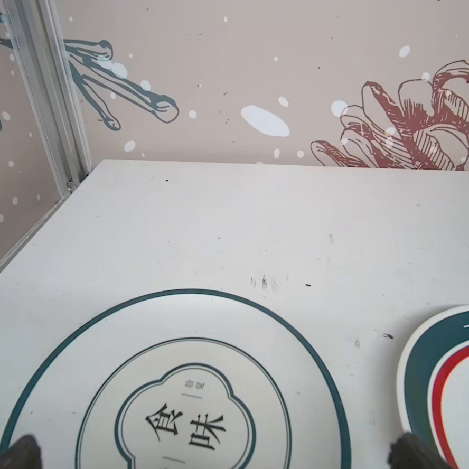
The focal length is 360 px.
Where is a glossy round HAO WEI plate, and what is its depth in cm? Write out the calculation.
Position in the image: (179, 409)
Edge pixels: (5, 429), (347, 429)
Size in pixels = 347 − 5 = 342 px
Real size ≈ 18.1 cm
Distance from the camera = focal length × real size / size in pixels = 360 × 18.1 / 342 = 19.1 cm
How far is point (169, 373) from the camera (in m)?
0.23
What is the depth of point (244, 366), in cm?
22.9
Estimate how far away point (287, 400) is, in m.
0.21
